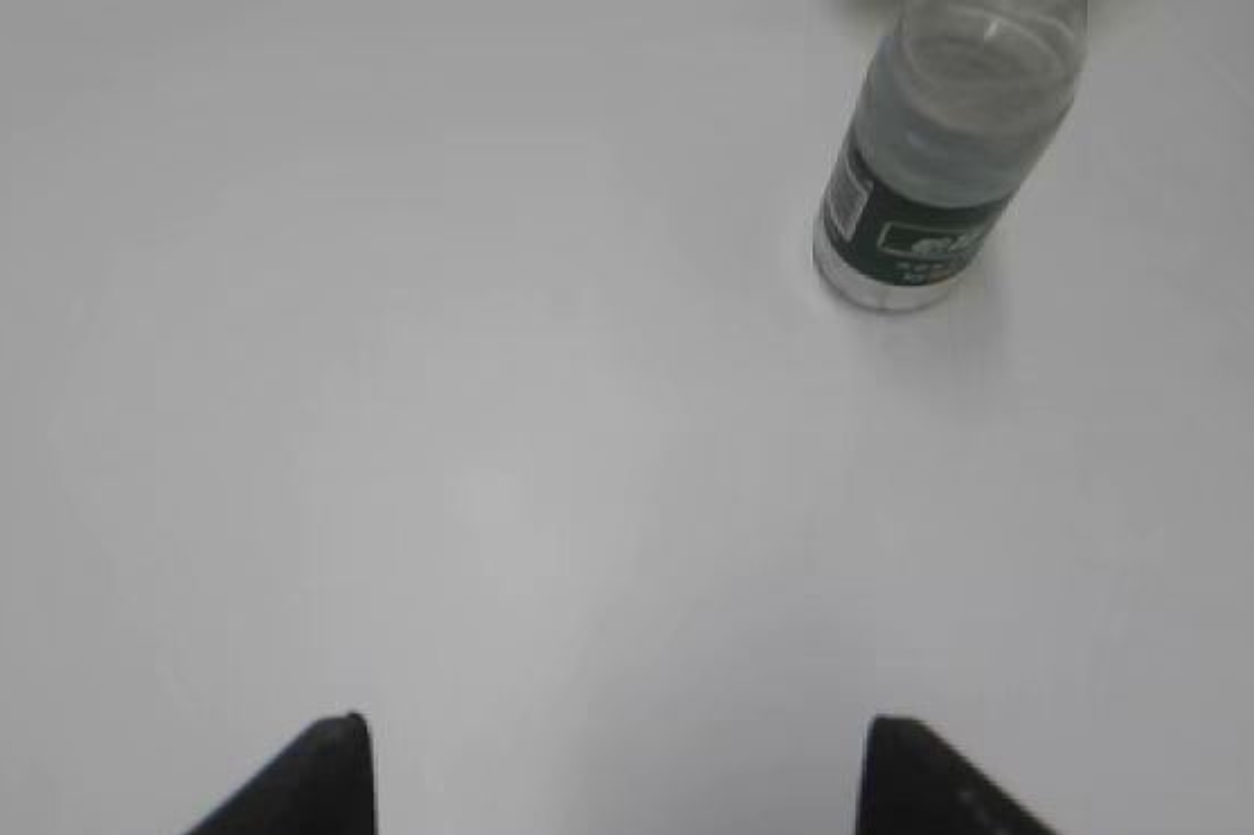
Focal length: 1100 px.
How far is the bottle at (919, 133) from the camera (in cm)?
32.6
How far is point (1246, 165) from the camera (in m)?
0.428
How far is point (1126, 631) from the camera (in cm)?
37.4
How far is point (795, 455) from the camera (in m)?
0.397
